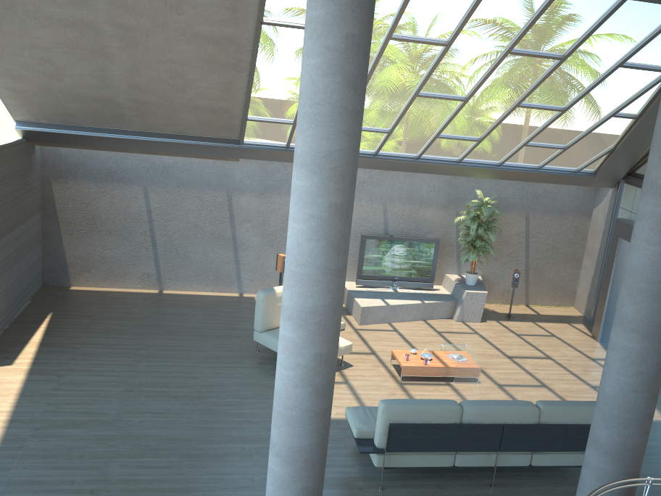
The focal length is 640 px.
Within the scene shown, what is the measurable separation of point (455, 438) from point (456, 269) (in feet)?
22.5

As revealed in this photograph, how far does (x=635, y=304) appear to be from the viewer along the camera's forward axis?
14.0 ft

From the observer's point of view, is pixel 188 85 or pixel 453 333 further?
pixel 453 333

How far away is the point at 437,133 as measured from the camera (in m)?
10.2

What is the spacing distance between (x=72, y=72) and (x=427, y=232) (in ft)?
23.6

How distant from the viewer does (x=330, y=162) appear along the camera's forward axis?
11.8 ft

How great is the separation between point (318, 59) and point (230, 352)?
690cm

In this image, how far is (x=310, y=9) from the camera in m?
3.51

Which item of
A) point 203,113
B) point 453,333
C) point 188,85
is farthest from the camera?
point 453,333

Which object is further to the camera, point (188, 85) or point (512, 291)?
point (512, 291)

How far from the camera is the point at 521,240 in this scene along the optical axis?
13278mm

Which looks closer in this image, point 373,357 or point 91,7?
point 91,7

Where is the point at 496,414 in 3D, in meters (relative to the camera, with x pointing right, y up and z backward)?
(1.74, -1.74, -6.71)

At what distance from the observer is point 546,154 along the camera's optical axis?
11093 millimetres

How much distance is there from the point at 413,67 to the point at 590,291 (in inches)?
282

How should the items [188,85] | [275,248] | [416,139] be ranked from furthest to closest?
[275,248], [416,139], [188,85]

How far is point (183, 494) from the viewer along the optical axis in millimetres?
6224

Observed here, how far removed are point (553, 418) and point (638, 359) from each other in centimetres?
277

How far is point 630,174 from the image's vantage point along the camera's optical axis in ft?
39.1

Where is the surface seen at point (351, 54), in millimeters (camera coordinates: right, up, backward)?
(112, 1045, -3493)

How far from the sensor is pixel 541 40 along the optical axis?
305 inches

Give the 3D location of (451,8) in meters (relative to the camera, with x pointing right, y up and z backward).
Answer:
(1.34, 2.65, -7.16)

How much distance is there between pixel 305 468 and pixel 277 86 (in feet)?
19.9
